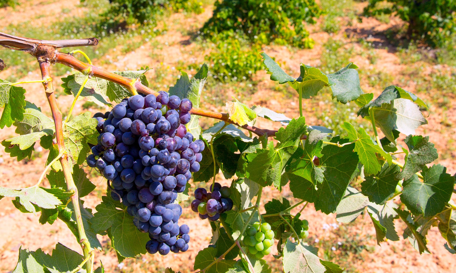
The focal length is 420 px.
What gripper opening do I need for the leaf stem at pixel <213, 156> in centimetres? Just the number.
0.3
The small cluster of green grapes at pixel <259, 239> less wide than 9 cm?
Yes.
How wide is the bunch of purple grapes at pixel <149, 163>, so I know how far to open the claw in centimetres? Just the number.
11.1
